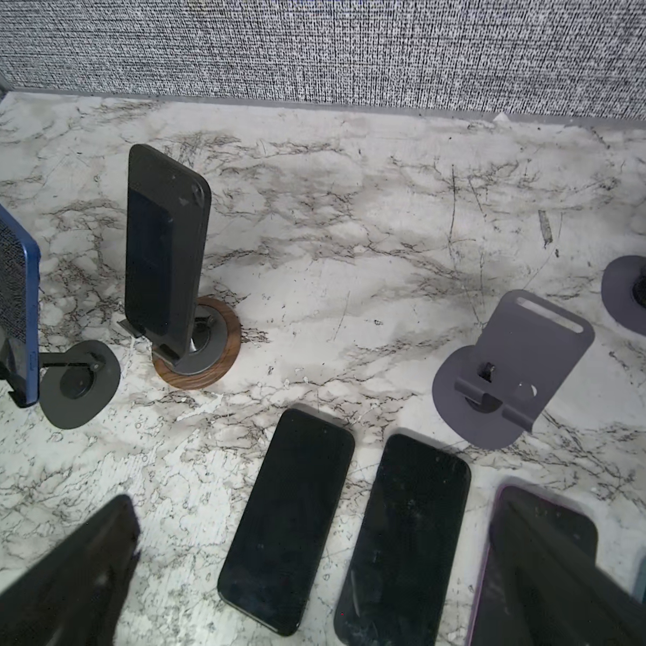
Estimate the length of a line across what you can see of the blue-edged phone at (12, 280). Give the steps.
True size: about 15.1 cm
Edge pixels: (8, 211), (20, 405)
Size in pixels = sqrt((20 - 8)^2 + (405 - 211)^2) = 194 px
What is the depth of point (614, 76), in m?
0.38
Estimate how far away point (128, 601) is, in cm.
29.5
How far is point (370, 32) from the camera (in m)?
0.41
